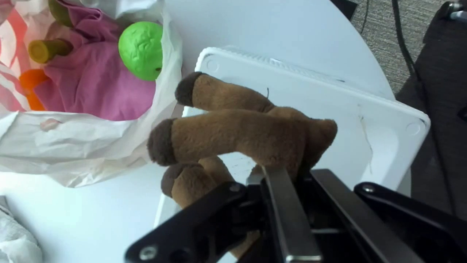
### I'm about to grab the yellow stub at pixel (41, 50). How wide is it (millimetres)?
33mm

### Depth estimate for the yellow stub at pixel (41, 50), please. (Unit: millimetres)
452mm

